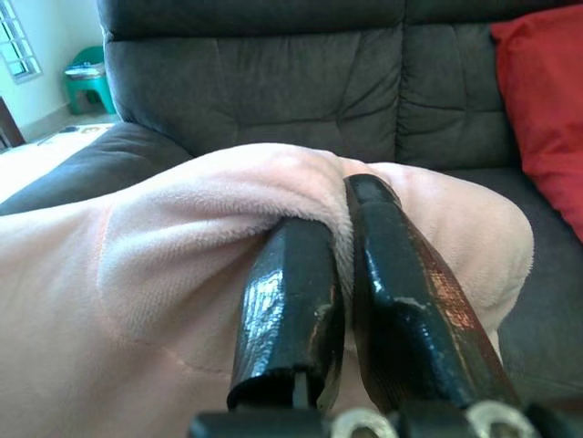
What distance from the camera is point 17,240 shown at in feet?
0.375

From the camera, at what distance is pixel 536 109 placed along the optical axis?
2.322 ft

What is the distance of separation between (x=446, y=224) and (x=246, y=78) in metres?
0.803

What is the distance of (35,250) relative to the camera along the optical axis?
11.0cm

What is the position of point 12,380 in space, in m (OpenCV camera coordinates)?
(-0.075, 0.045, 0.099)

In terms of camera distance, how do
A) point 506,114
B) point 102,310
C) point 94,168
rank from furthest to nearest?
1. point 506,114
2. point 94,168
3. point 102,310

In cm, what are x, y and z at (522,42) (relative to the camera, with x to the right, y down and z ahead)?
(48.0, -35.1, 75.0)

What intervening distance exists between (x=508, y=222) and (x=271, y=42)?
827mm

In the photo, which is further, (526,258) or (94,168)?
(94,168)

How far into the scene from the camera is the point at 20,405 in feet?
0.322

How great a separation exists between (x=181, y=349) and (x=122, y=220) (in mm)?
37

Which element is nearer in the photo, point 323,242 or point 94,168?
point 323,242

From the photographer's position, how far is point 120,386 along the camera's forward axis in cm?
9.5

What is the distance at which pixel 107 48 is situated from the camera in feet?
2.841

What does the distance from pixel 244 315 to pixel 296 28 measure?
0.861m

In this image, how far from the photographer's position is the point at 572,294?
0.518 m

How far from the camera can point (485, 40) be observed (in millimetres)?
786

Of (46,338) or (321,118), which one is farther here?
(321,118)

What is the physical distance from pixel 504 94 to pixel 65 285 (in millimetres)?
910

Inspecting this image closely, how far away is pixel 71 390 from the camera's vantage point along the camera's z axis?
0.096 meters

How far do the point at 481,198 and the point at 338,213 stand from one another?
0.148 feet

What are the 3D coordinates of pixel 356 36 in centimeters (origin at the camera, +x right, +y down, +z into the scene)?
(14.9, -39.4, 81.7)

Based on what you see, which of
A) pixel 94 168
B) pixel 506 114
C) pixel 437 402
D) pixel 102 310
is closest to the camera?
pixel 437 402
